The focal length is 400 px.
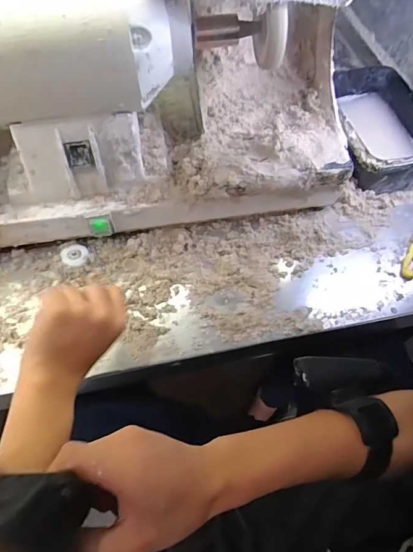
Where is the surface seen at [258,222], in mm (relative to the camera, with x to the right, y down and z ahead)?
(71, -71, 553)

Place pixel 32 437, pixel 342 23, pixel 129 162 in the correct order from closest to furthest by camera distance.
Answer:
pixel 32 437 < pixel 129 162 < pixel 342 23

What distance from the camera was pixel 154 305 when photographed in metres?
0.484

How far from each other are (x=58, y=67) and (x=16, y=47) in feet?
0.115

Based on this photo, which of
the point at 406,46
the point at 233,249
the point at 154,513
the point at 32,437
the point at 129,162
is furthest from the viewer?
the point at 406,46

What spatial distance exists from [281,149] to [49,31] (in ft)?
0.842

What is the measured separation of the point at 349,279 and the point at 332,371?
0.197m

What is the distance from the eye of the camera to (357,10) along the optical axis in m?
0.773

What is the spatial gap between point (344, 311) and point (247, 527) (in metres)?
0.267

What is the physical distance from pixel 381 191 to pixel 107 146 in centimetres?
36.9

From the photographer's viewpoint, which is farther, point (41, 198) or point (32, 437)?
point (41, 198)

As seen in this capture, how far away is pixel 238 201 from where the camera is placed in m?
0.518

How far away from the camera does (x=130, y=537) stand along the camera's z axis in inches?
9.10

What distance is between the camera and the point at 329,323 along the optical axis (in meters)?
0.471

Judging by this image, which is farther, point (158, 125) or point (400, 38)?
point (400, 38)

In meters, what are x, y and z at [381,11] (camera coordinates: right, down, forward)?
(0.300, -0.447, 0.717)

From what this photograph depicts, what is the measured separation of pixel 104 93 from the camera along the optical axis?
414mm

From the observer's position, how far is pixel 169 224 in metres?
0.539

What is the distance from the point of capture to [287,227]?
1.726 ft

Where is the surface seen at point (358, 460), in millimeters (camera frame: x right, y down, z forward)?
(118, 143, 297)

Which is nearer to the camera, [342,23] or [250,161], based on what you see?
[250,161]

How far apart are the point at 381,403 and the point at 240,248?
0.265 meters

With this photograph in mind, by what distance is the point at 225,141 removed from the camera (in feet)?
1.669
